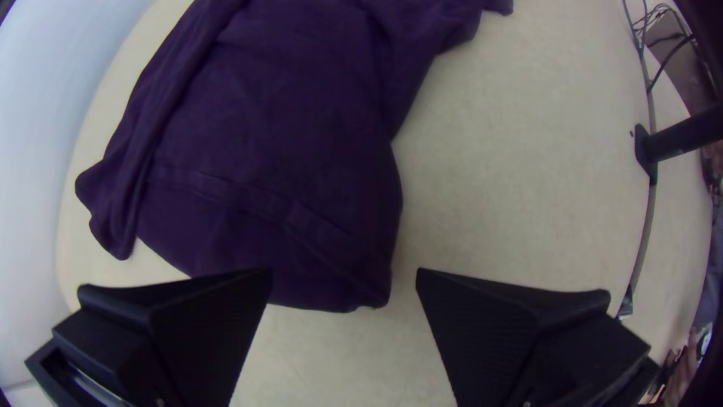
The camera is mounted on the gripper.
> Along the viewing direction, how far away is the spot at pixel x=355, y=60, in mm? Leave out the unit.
167
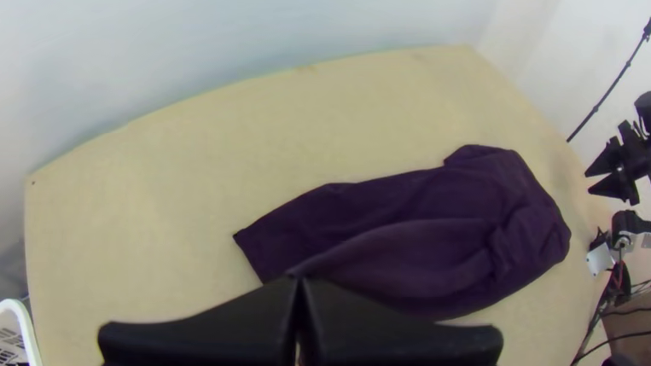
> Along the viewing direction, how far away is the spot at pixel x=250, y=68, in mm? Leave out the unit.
547
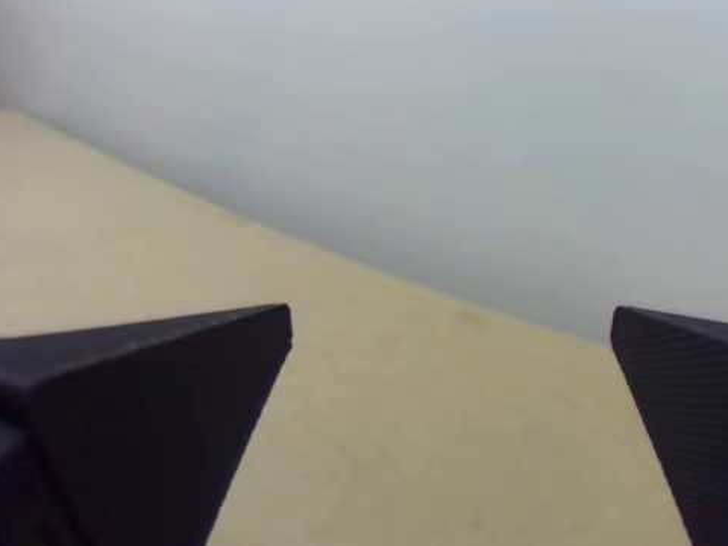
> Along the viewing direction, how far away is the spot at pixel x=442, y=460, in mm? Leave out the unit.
308
